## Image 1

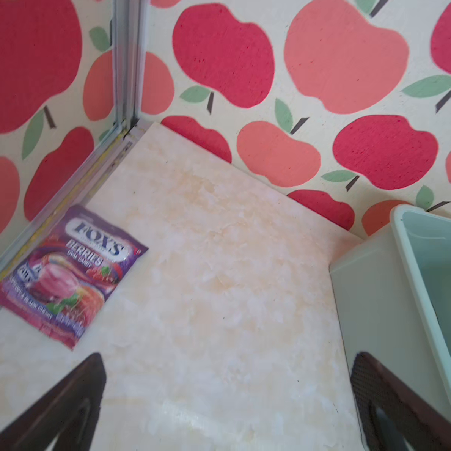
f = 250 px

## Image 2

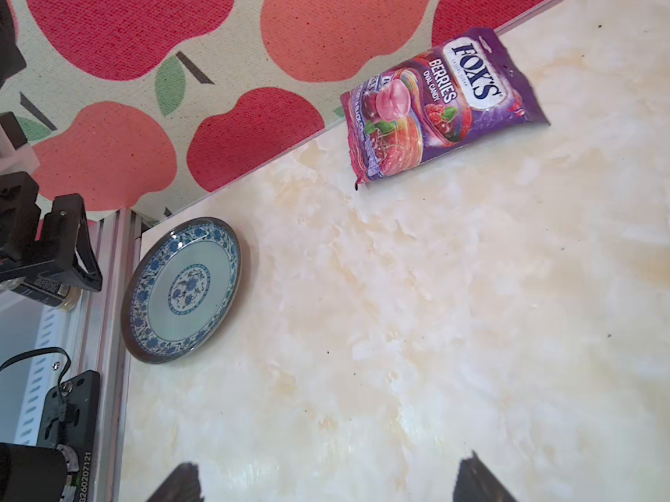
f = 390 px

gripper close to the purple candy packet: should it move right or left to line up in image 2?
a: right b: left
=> a
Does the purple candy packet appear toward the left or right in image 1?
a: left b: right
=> a
